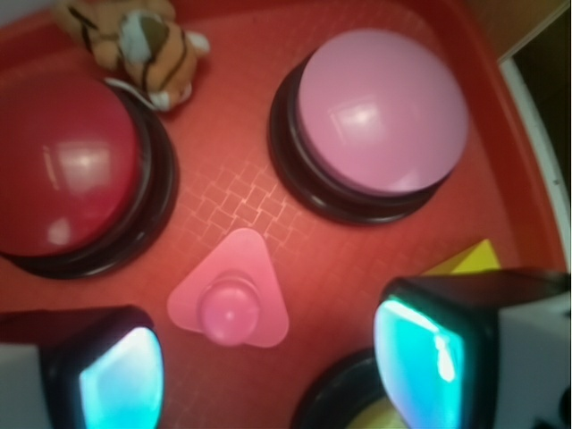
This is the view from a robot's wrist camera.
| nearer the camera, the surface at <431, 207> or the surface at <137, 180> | the surface at <137, 180> |
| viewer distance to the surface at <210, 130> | 5 inches |
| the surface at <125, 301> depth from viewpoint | 5 inches |
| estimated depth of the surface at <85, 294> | 5 inches |
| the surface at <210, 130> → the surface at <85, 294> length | 4 inches |
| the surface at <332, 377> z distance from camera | 5 inches |
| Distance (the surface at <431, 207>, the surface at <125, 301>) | 6 inches |
